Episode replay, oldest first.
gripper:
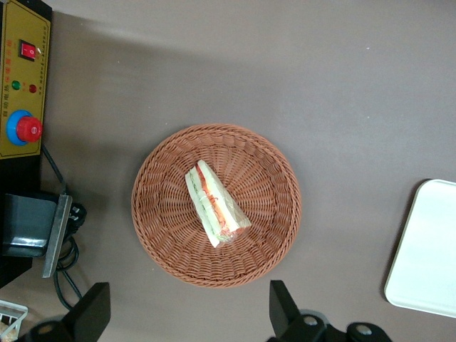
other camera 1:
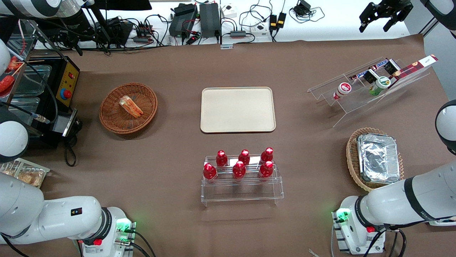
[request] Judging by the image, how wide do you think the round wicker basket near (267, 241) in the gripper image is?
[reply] roughly 29.2 cm
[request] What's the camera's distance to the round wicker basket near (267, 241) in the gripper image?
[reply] roughly 51.8 cm
